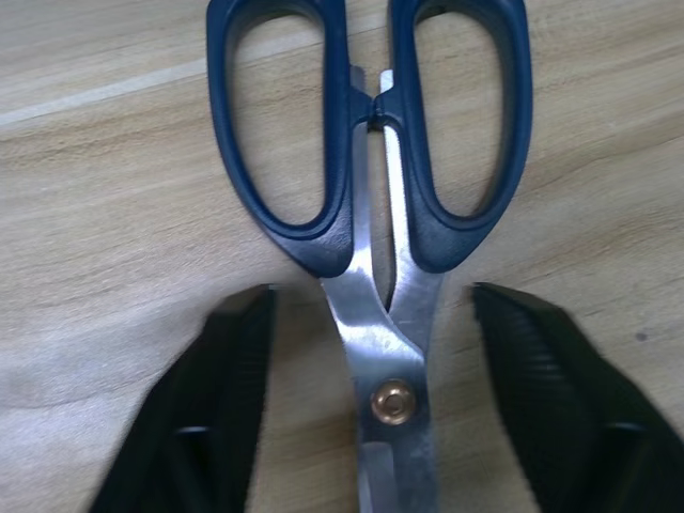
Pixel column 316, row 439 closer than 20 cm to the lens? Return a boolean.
True

